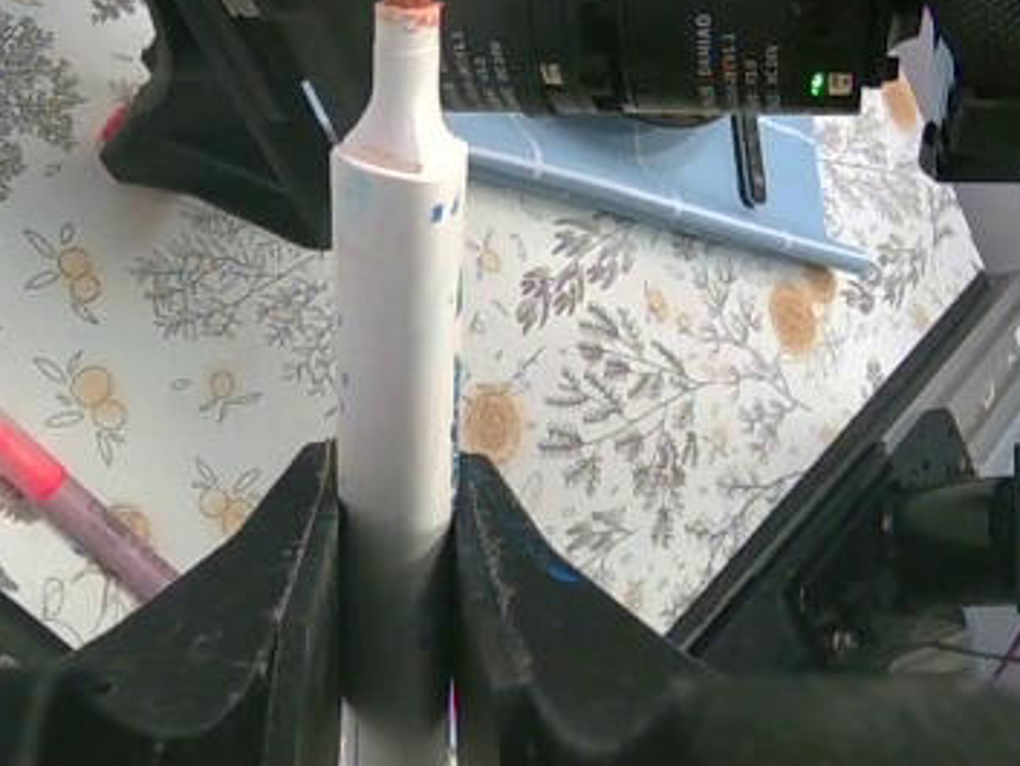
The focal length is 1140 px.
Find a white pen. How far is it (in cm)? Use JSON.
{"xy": [403, 166], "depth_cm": 9.7}
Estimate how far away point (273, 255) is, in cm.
37.6
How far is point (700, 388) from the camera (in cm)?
50.9
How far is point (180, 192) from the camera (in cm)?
32.6
